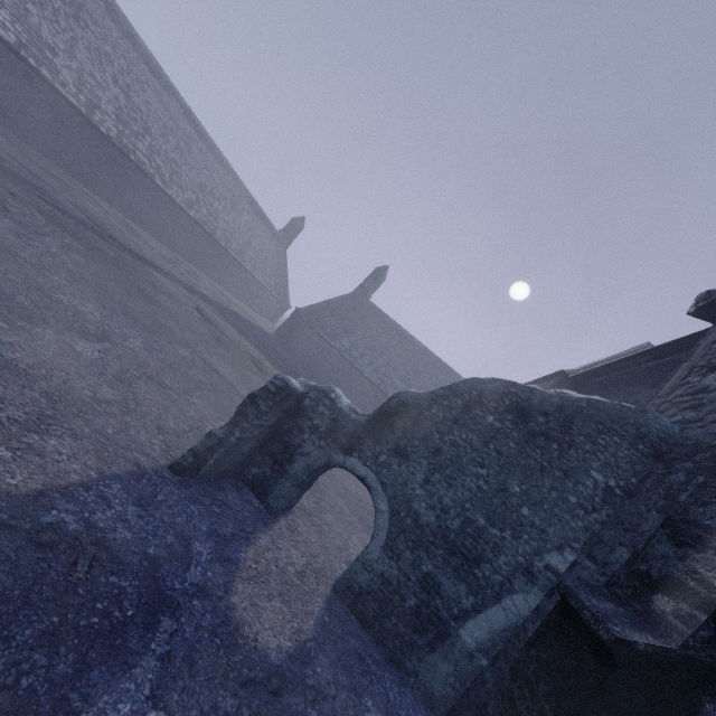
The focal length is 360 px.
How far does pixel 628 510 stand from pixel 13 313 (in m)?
7.93

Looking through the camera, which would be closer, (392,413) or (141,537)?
(141,537)

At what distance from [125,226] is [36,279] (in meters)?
15.9

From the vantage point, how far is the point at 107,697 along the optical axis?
2086 mm

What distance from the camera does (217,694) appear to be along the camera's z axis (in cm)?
257

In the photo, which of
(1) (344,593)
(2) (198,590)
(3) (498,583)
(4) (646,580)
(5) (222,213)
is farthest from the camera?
(5) (222,213)

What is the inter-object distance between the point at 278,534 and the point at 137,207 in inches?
1013

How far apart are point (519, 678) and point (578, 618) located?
17.9 inches

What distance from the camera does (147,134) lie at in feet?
74.3

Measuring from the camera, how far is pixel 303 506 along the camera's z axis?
252 inches

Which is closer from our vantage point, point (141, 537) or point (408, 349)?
point (141, 537)

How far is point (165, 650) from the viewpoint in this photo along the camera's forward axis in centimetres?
254

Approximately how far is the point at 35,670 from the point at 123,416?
3002mm

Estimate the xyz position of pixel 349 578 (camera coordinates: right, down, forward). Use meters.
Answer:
(-0.11, 2.97, 4.81)

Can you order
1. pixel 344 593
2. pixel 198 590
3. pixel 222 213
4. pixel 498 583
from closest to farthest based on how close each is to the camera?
1. pixel 198 590
2. pixel 498 583
3. pixel 344 593
4. pixel 222 213

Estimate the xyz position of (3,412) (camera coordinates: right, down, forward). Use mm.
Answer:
(-3168, 485, 3203)

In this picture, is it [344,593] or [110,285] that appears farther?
[110,285]

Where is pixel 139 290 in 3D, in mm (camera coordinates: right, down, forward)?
(-6238, -1931, 10211)

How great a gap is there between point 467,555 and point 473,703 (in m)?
1.43

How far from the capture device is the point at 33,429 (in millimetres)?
3293

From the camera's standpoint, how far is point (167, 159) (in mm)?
24484

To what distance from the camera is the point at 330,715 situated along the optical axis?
3141 millimetres

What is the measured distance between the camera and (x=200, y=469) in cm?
454
